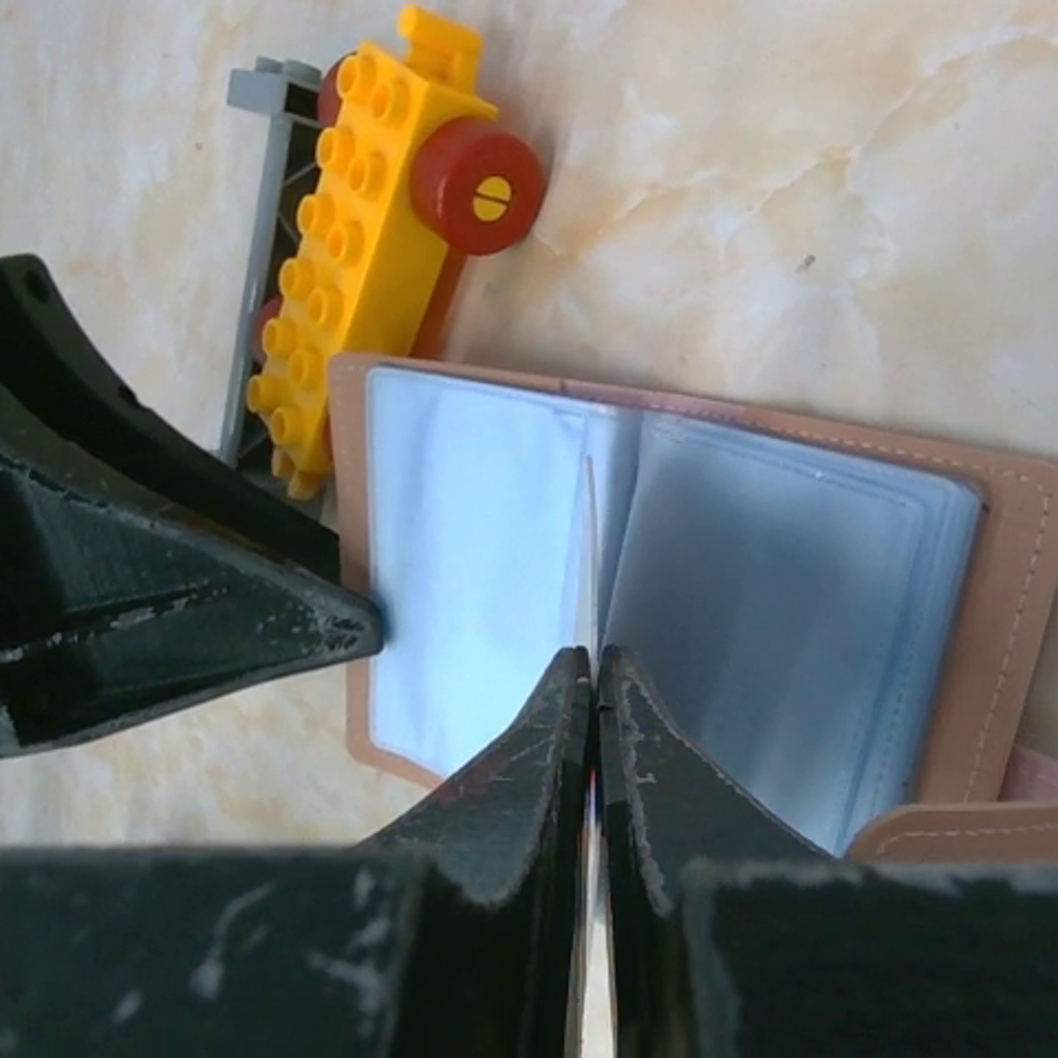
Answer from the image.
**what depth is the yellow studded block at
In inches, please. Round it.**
8 inches

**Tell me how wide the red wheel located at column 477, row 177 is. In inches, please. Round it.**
1 inch

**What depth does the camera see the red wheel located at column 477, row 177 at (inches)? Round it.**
8 inches

